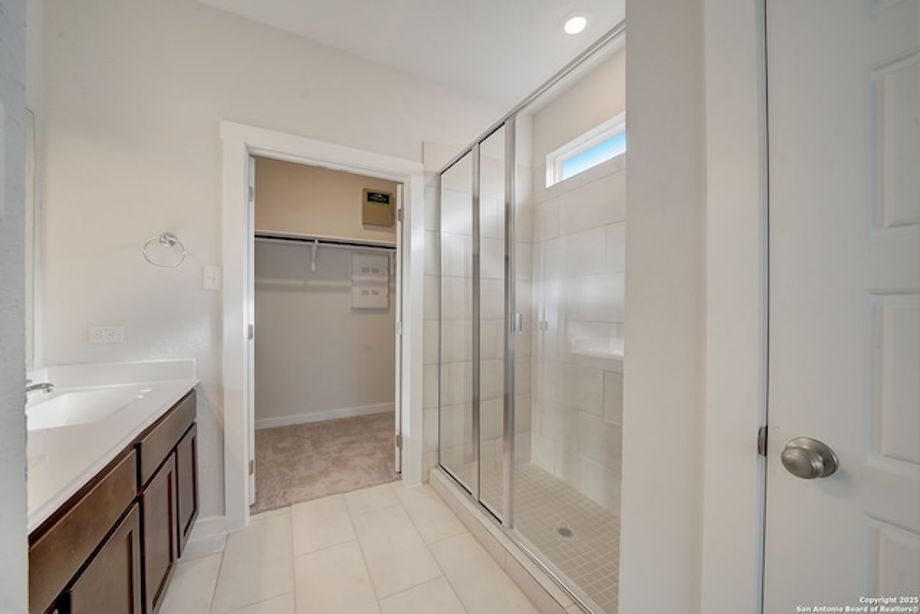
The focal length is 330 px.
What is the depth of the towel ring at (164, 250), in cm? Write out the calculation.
Opposite edges: (141, 251), (186, 251)
Real span ≈ 22.5 cm
Apparent span = 186 - 141 = 45 px
Distance from the camera = focal length * real span / apparent span = 330 * 22.5 / 45 = 165.0 cm
